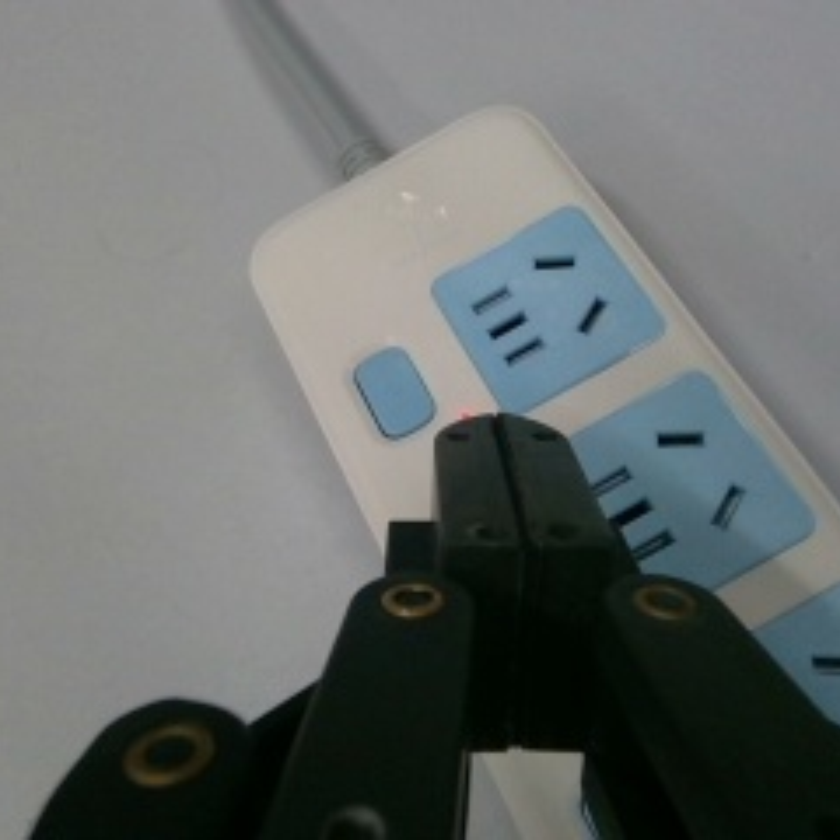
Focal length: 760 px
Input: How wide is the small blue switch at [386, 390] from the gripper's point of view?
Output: 1.1 cm
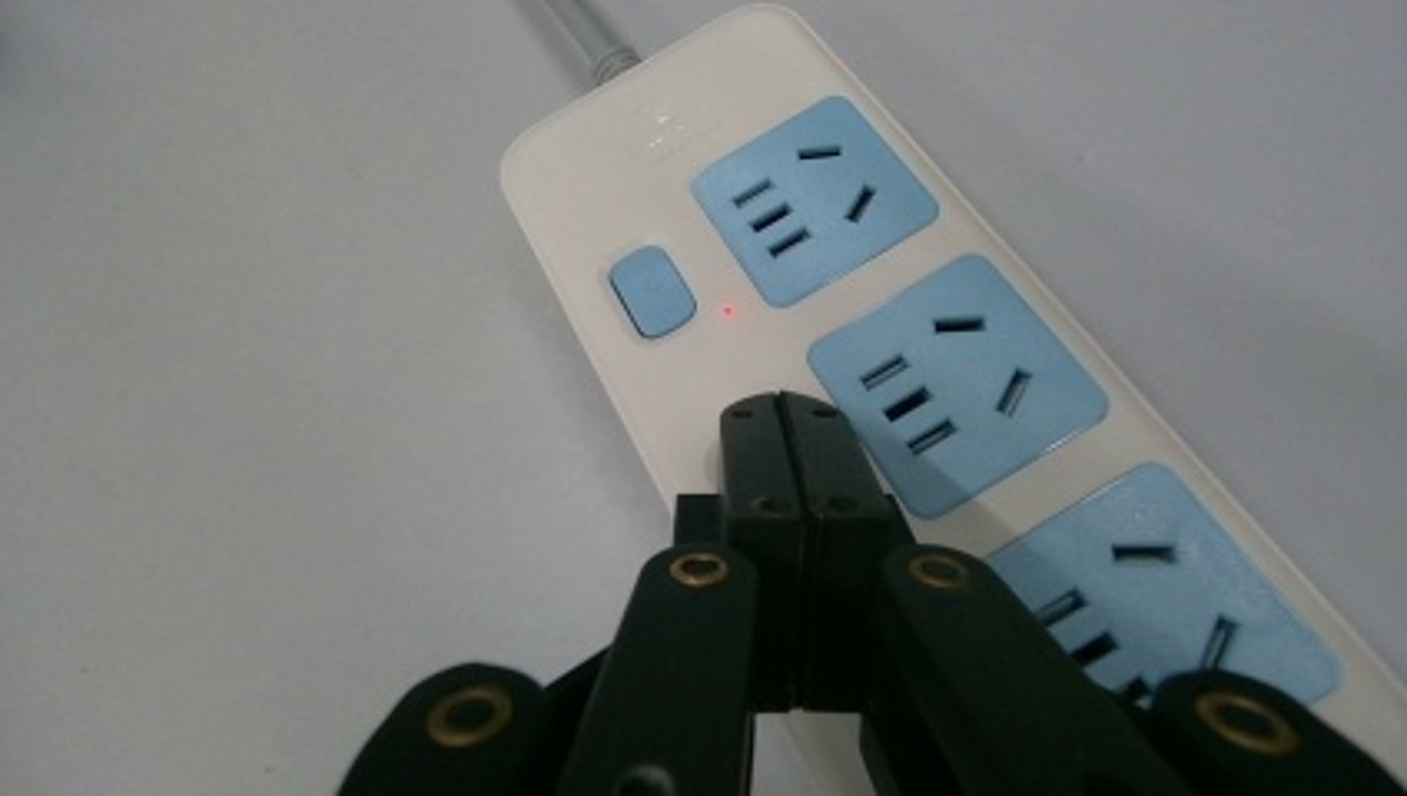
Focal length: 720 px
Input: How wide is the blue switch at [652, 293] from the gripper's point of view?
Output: 1.1 cm
